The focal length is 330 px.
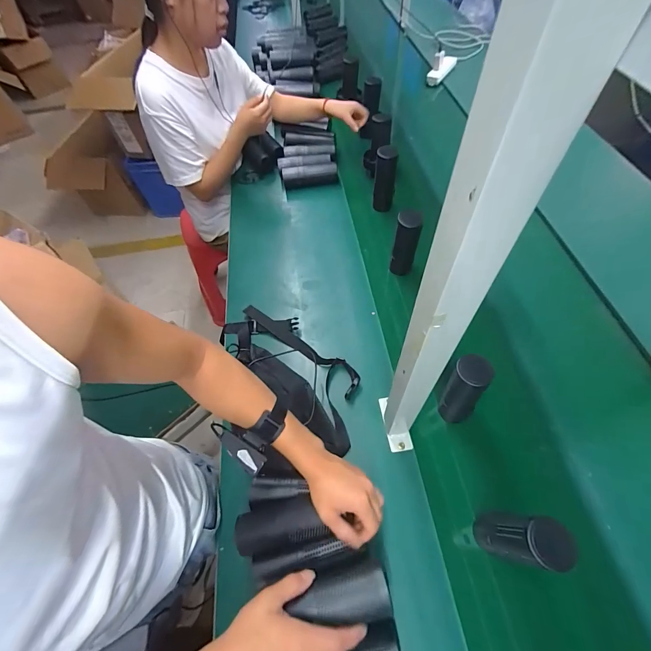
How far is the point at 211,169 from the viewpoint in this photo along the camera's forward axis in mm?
972

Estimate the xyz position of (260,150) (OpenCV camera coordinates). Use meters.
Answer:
(-0.206, -0.553, 1.024)

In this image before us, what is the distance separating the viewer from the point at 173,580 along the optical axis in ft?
1.41

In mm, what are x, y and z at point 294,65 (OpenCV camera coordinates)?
(-119, -994, 1243)

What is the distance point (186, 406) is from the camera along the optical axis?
29.39 inches

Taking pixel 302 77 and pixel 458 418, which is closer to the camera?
pixel 458 418

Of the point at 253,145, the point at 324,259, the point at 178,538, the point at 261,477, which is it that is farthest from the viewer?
the point at 253,145

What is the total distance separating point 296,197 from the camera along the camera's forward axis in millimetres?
984

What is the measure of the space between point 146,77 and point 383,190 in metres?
0.66

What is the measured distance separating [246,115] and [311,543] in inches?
39.49

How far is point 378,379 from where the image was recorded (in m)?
0.65

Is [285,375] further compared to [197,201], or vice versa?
[197,201]

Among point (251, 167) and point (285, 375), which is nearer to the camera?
point (285, 375)

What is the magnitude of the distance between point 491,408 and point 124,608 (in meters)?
0.65

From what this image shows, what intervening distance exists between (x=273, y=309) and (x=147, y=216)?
1.84 metres

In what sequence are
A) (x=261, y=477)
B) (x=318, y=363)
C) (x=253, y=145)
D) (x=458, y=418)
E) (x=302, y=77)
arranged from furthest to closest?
(x=302, y=77), (x=253, y=145), (x=318, y=363), (x=458, y=418), (x=261, y=477)

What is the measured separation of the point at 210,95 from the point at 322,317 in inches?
27.85

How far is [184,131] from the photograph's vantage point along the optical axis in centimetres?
87.7

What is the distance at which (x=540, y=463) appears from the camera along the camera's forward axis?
586 millimetres

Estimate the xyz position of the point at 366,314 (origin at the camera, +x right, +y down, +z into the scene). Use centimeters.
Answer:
(9.3, -2.5, 73.6)

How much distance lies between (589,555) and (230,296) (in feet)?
2.66

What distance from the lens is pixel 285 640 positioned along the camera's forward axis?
13.11 inches

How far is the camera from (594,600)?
0.46m
